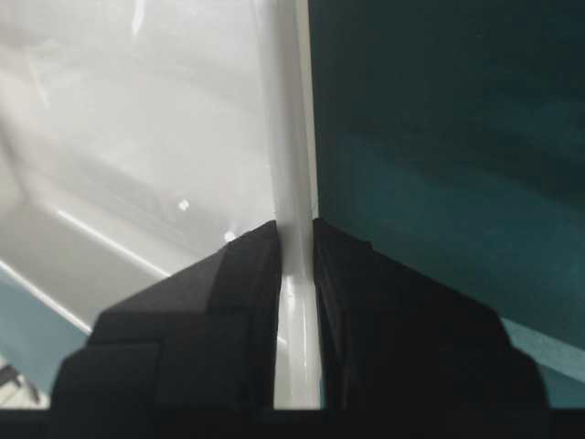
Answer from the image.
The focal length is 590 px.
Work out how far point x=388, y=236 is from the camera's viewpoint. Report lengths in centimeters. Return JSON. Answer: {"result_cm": 19.5}
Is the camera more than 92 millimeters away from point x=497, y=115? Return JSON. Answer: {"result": true}
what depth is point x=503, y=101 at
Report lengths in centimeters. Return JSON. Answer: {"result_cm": 15.3}
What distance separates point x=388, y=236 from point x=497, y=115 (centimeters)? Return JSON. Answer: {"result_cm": 5.6}
